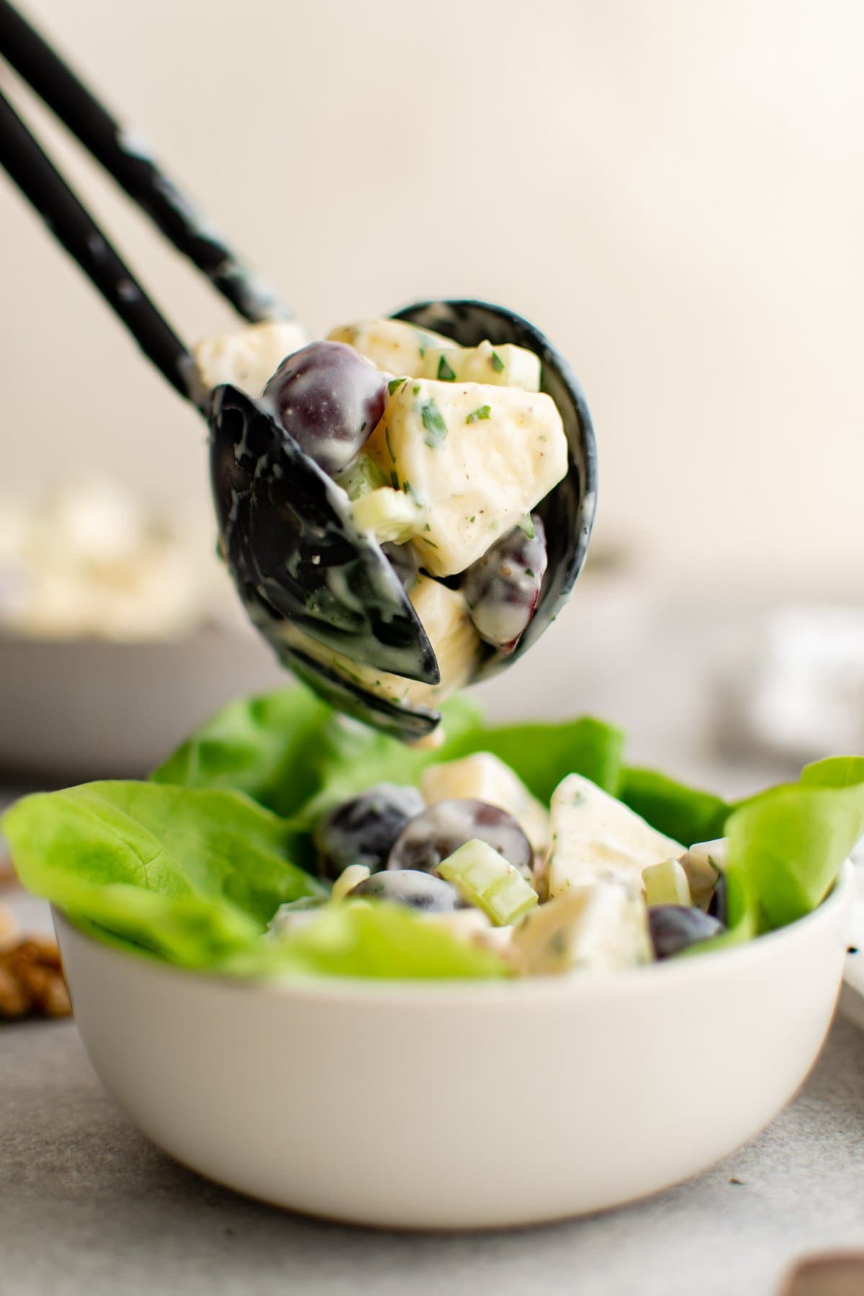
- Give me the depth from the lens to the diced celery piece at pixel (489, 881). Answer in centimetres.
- 29.1 cm.
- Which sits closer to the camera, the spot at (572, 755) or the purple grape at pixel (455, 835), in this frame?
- The purple grape at pixel (455, 835).
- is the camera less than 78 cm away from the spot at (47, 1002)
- Yes.
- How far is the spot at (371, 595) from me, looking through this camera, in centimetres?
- 28.3 cm.
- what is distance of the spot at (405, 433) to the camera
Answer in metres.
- 0.289 m.
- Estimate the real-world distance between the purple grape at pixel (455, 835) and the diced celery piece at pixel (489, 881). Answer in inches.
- 0.8 in.
